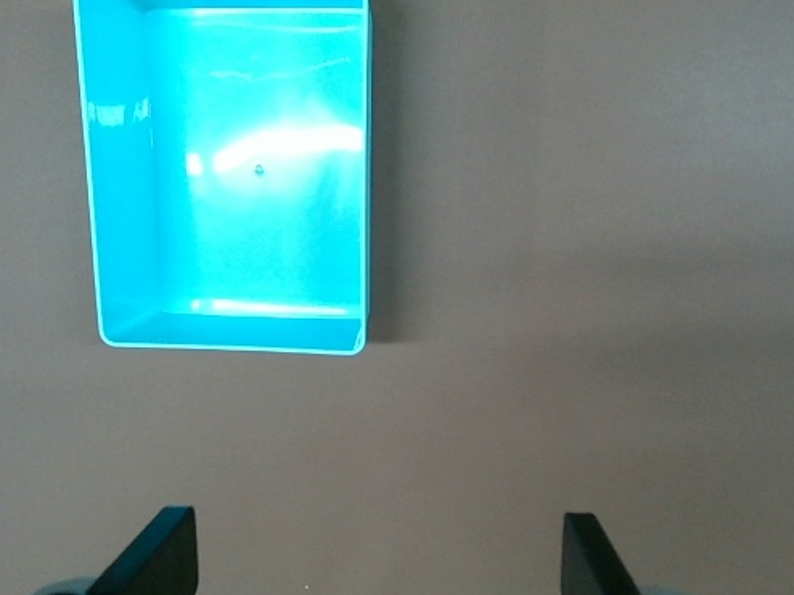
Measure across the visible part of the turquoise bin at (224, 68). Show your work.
Actual size ≈ 25.1 cm
Edges: (85, 156), (367, 156)
Size in pixels = 367 − 85 = 282 px
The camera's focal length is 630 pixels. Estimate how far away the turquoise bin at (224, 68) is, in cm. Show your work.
Distance = focal length × actual size ÷ size in pixels = 630 × 25.1 ÷ 282 = 56.1 cm
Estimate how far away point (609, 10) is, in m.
0.576
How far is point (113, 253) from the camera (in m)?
0.575
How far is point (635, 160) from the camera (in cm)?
60.0
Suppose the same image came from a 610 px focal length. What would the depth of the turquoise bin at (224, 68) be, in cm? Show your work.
Distance = focal length × actual size ÷ size in pixels = 610 × 25.1 ÷ 282 = 54.3 cm
